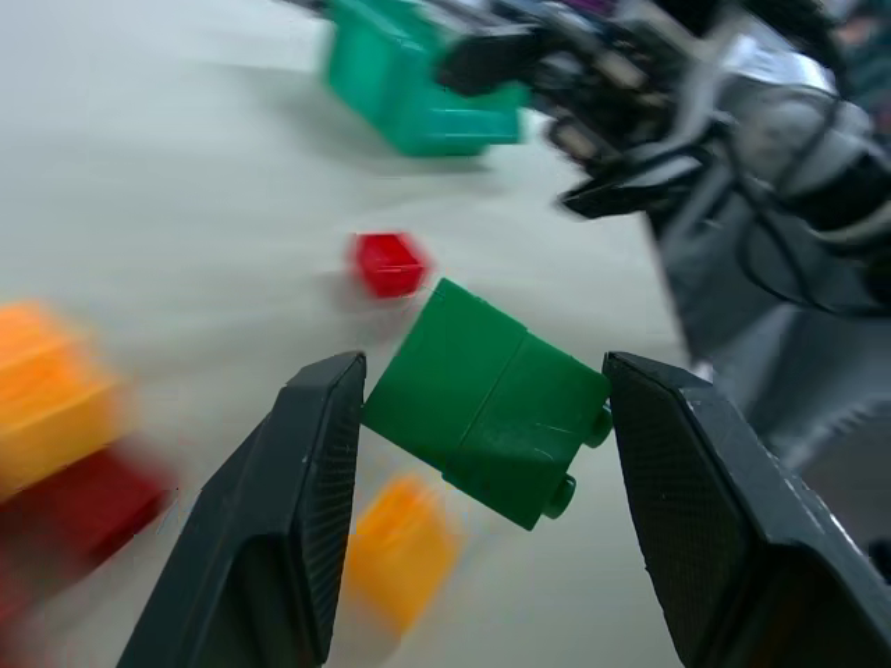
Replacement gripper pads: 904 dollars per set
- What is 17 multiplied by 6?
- 102
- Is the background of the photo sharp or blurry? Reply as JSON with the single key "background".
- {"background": "blurry"}
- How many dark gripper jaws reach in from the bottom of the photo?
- There are two dark gripper jaws.
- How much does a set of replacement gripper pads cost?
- 904 dollars
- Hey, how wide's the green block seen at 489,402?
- 37 mm
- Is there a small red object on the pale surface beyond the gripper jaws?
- Yes, there is a small red object on the pale surface.
